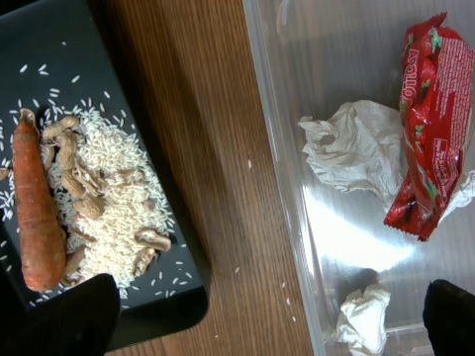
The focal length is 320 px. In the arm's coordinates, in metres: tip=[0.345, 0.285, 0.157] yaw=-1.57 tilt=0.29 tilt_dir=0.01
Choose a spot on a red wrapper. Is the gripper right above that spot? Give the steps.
Red wrapper: at (446, 69)
Where the gripper would land: (273, 187)
Error right in the picture ≈ 0.104 m
Error up in the picture ≈ 0.083 m
Picture right, in the arm's axes = (cos(yaw), sin(yaw)) = (cos(-1.57), sin(-1.57)) = (0.001, -1.000)
Picture up, in the arm's axes = (-sin(yaw), cos(yaw)) = (1.000, 0.001)
Move = error right × picture right + error up × picture up = 0.104 × (0.001, -1.000) + 0.083 × (1.000, 0.001) = (0.083, -0.104) m
Target = tip + move = (0.345, 0.285) + (0.083, -0.104) = (0.428, 0.181) m
Distance to move = √(0.083² + (-0.104)²) = 0.133 m
Lined up (within 0.02 m)? 0.133 ≥ 0.02, so no
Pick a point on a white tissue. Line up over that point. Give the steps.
White tissue: at (361, 331)
Where the gripper would land: (273, 187)
Error right in the picture ≈ 0.067 m
Error up in the picture ≈ -0.103 m
Picture right, in the arm's axes = (cos(yaw), sin(yaw)) = (cos(-1.57), sin(-1.57)) = (0.001, -1.000)
Picture up, in the arm's axes = (-sin(yaw), cos(yaw)) = (1.000, 0.001)
Move = error right × picture right + error up × picture up = 0.067 × (0.001, -1.000) + (-0.103) × (1.000, 0.001) = (-0.103, -0.067) m
Target = tip + move = (0.345, 0.285) + (-0.103, -0.067) = (0.242, 0.218) m
Distance to move = √((-0.103)² + (-0.067)²) = 0.123 m
Already lined up (within 0.02 m)? 0.123 ≥ 0.02, so no
